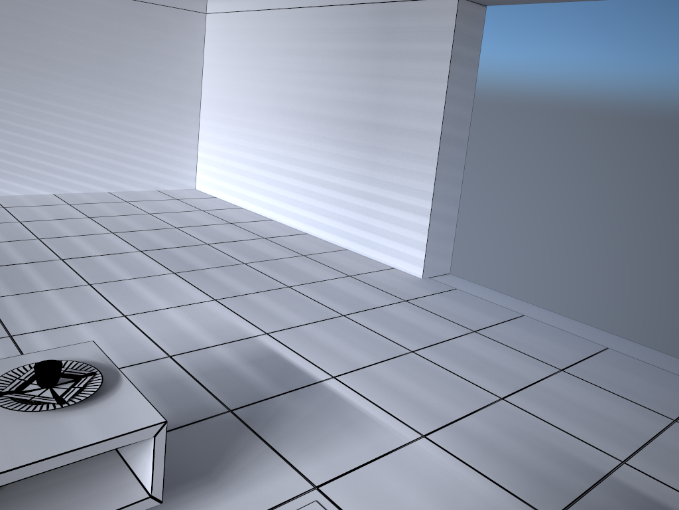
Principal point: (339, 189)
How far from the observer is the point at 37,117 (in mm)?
6234

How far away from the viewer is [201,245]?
5087 mm

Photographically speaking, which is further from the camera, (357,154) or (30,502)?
(357,154)

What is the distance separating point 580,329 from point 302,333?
6.44 feet

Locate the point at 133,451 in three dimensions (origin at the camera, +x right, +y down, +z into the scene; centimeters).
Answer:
(-67, 85, 189)

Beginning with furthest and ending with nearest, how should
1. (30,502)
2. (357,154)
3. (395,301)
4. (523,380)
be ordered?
(357,154) → (395,301) → (523,380) → (30,502)

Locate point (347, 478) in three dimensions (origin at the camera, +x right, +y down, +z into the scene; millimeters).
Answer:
(31, 1088, 2207)

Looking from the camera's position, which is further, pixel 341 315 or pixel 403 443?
pixel 341 315

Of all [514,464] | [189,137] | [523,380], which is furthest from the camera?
[189,137]

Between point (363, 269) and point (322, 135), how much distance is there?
149 cm

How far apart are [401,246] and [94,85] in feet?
13.1

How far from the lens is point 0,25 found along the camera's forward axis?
5857 millimetres

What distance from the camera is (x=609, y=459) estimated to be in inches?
98.8

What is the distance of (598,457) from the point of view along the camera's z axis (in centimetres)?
251

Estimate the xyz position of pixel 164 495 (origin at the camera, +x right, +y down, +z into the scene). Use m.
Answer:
(-0.61, 1.05, 2.02)

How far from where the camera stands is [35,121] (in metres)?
6.23

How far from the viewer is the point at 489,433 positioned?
103 inches

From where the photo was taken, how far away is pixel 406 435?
2530 millimetres

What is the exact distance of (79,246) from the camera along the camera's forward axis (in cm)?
472

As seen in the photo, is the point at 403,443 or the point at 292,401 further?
the point at 292,401

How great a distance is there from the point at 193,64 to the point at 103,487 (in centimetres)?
611

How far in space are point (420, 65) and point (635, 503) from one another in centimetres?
336

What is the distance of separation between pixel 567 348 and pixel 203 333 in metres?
2.22
